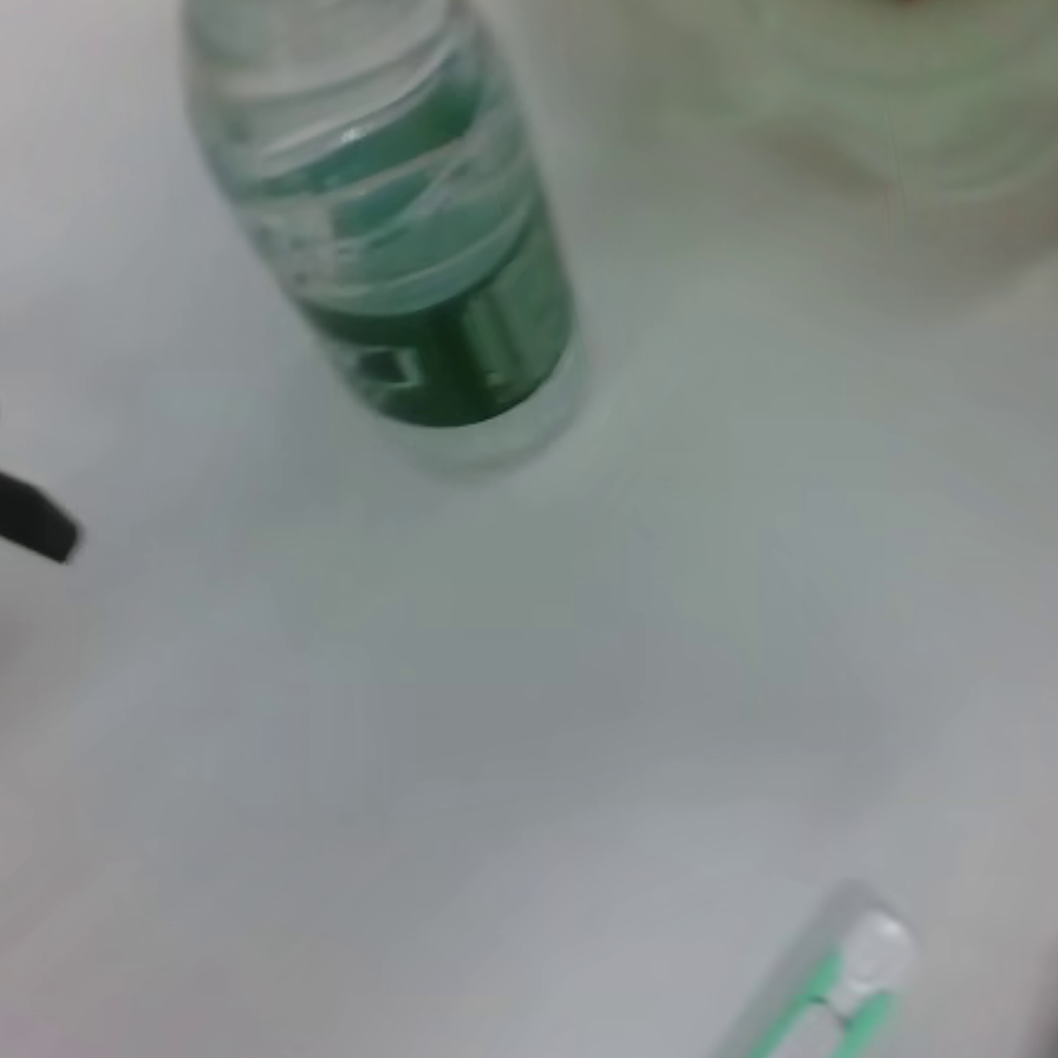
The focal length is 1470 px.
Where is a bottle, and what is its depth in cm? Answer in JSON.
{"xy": [354, 108], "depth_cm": 24.8}
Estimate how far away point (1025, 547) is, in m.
0.332
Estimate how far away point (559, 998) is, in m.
0.306
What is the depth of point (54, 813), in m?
0.336
